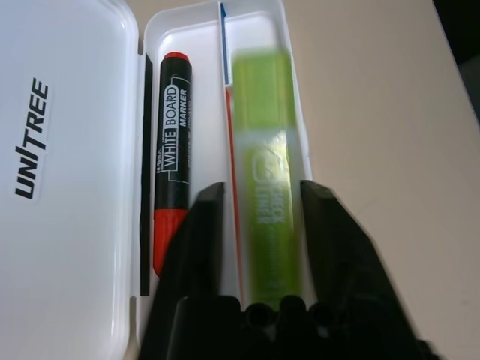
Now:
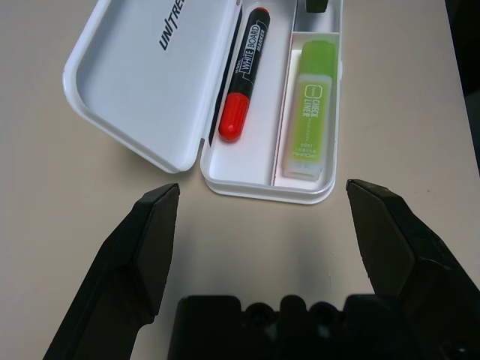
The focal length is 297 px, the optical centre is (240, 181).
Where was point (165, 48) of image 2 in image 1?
[31, 195]
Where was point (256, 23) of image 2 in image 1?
[171, 82]
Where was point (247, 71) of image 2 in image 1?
[174, 167]
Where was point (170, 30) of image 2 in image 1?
[33, 159]
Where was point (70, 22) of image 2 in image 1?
out of view
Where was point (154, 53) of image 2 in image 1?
[12, 215]
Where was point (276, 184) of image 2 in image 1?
hidden
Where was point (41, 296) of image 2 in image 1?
out of view
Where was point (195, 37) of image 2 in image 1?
[83, 142]
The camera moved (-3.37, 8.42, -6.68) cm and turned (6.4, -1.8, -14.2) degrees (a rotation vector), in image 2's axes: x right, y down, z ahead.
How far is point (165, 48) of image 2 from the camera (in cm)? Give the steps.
Match in image 1: (31, 195)
Lens distortion: small
With the camera's turn undone = (31, 195) rotated by (-6.4, 1.8, 14.2) degrees = (43, 178)
Shift in y = 178 - 48 = 130 px
Pixels from centre = 178 - 181 = -3 px
Depth = (focal length * move down - pixels from centre * move ahead) / shift = (297 * 8.42 - (-3) * (-6.68)) / 130 = (2500.74 - 20.04) / 130 = 2480.7 / 130 = 19.1 cm
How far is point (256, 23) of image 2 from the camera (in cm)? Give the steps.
Match in image 1: (171, 82)
Lens distortion: small
With the camera's turn undone = (171, 82) rotated by (-6.4, 1.8, 14.2) degrees = (204, 106)
Shift in y = 106 - 23 = 83 px
Pixels from centre = 106 - 181 = -75 px
Depth = (focal length * move down - pixels from centre * move ahead) / shift = (297 * 8.42 - (-75) * (-6.68)) / 83 = (2500.74 - 501) / 83 = 1999.74 / 83 = 24.1 cm
